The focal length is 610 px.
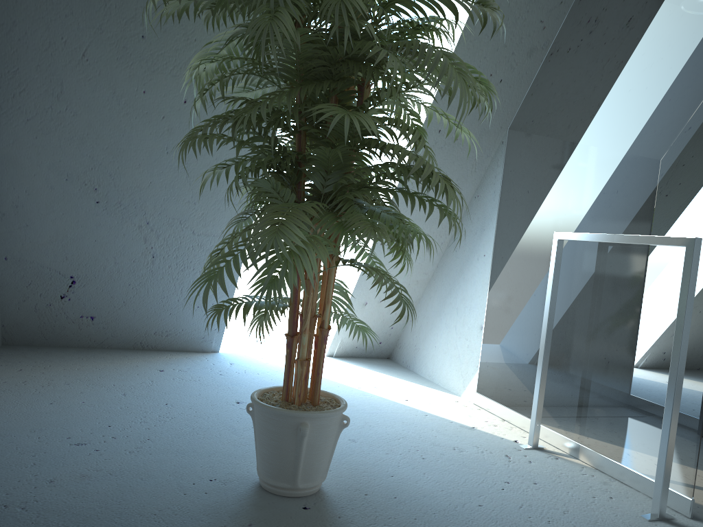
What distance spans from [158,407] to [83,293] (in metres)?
0.98

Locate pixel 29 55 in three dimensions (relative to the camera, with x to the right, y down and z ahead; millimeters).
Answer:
(-1197, -776, 2266)

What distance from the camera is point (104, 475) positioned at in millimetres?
1721

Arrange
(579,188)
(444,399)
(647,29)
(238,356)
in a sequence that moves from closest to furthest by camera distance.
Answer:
(647,29) < (579,188) < (444,399) < (238,356)

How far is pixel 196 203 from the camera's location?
112 inches

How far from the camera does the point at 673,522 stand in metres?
1.84

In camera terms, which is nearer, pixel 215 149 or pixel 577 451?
pixel 577 451

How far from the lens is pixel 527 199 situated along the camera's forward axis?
9.10ft

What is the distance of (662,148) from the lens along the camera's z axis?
2.11 m

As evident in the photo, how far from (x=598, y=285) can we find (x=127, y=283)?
2210 millimetres

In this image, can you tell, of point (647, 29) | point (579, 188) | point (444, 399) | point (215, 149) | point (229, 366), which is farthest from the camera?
point (229, 366)

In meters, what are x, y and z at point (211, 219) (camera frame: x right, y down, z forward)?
(-0.67, -0.21, 2.93)

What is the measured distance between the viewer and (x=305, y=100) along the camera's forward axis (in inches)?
67.2

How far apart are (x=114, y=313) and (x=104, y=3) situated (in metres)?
1.59

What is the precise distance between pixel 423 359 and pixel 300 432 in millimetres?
1970

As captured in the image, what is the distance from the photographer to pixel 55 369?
279cm

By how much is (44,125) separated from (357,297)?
182 cm

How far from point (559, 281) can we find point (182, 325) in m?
1.99

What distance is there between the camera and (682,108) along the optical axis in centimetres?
205

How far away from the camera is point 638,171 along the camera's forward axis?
7.19ft

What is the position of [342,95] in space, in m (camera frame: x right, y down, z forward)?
(-0.02, -0.48, 1.73)

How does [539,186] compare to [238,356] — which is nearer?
[539,186]

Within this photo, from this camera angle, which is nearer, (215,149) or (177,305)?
(215,149)
